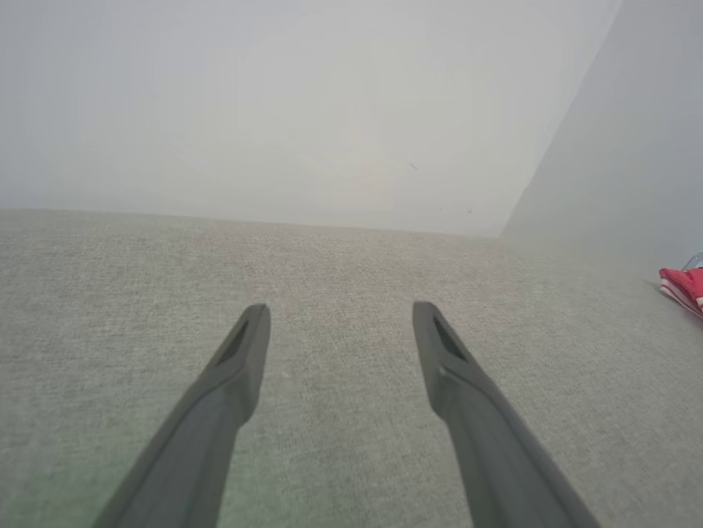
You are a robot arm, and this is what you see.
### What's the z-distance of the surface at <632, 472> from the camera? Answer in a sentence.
The surface at <632, 472> appears at a camera distance of 16.1 cm.

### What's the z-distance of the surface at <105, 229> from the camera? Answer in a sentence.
The surface at <105, 229> appears at a camera distance of 24.8 cm.

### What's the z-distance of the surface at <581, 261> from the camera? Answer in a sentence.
The surface at <581, 261> appears at a camera distance of 34.6 cm.

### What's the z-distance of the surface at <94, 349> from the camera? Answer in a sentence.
The surface at <94, 349> appears at a camera distance of 16.2 cm.

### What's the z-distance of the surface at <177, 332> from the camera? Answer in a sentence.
The surface at <177, 332> appears at a camera distance of 17.9 cm.

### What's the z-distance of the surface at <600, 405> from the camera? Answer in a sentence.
The surface at <600, 405> appears at a camera distance of 18.9 cm.

